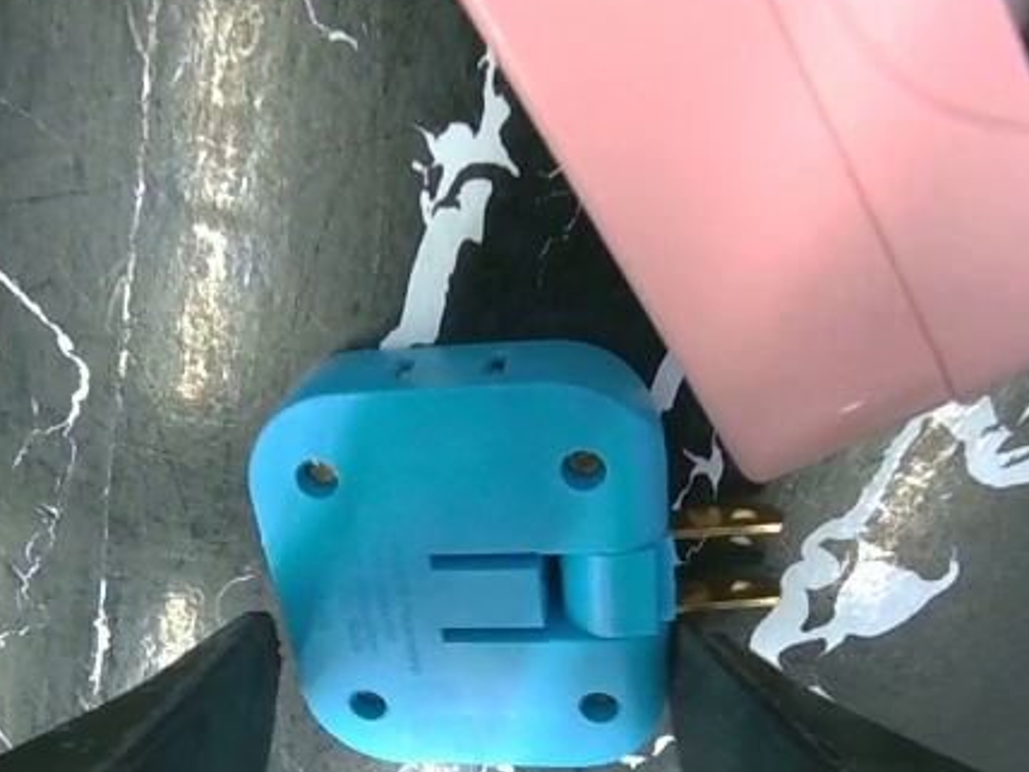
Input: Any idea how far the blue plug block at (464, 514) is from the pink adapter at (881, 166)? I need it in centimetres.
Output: 7.2 cm
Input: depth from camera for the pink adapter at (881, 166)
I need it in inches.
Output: 2.3 in
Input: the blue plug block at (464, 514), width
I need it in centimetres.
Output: 5.5 cm
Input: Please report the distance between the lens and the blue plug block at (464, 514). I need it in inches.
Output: 4.8 in
